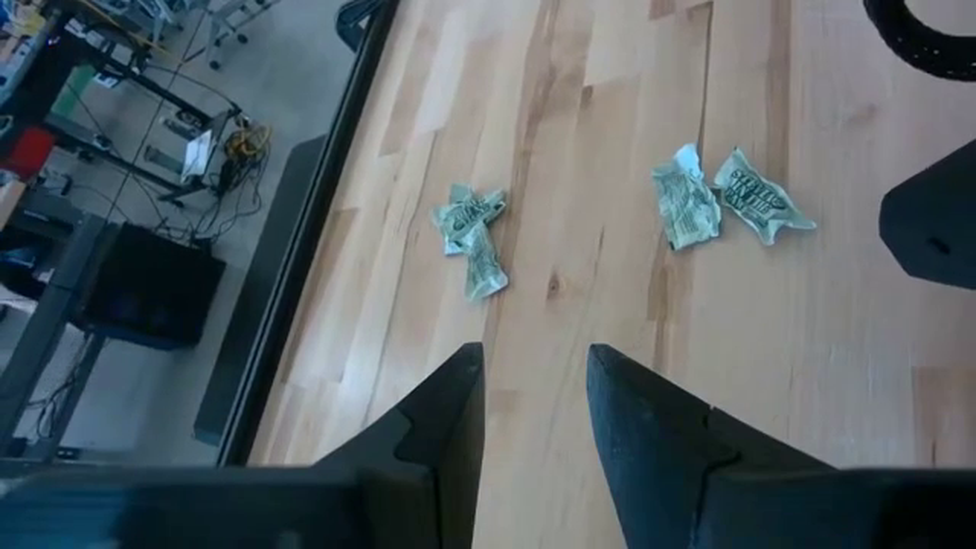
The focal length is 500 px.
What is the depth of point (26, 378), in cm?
196.8
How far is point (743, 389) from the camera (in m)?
0.227
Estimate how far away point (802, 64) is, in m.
0.267
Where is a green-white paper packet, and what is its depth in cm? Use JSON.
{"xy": [757, 199], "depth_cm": 24.8}
